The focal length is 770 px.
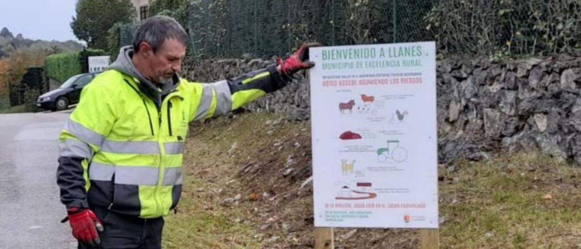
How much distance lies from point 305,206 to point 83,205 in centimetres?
425

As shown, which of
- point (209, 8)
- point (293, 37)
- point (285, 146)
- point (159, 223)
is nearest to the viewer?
point (159, 223)

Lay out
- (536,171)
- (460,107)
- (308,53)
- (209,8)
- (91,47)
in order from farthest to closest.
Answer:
(91,47)
(209,8)
(460,107)
(536,171)
(308,53)

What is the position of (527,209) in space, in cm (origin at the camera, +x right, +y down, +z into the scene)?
(184, 66, 599)

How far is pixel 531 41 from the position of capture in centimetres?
774

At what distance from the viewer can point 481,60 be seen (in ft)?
26.6

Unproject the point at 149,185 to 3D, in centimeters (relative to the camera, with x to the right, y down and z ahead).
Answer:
(-68, 29, 369)

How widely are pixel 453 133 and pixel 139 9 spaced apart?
128ft

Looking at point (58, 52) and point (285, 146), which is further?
point (58, 52)

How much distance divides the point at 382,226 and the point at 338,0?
6.24m

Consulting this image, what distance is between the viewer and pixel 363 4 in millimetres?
10141

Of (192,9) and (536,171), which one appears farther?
(192,9)

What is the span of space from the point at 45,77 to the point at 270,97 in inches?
1320

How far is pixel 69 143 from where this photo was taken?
3547mm

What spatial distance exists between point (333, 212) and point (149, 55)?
2.10 m

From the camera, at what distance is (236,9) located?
49.3ft

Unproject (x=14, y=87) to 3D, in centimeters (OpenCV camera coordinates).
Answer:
(-1599, -211, 4469)

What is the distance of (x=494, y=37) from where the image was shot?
26.5 ft

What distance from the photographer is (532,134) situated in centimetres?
744

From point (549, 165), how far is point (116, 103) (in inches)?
184

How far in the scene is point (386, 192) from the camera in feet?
16.8

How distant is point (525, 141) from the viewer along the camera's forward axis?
7484 millimetres

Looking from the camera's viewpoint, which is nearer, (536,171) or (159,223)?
(159,223)
